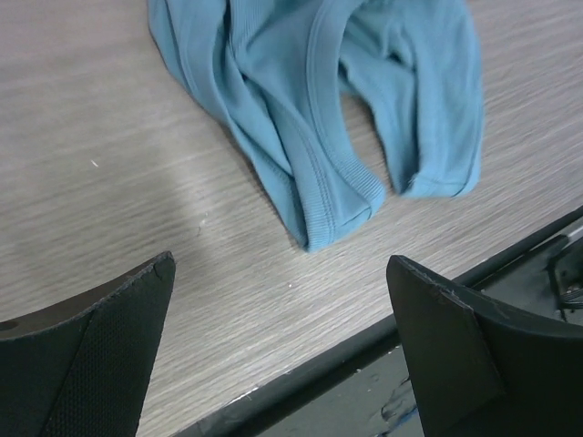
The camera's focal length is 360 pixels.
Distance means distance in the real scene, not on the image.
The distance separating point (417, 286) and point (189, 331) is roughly 15.9 cm.
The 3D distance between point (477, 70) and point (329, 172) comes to 14.6 cm.
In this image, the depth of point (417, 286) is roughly 11.7 cm.
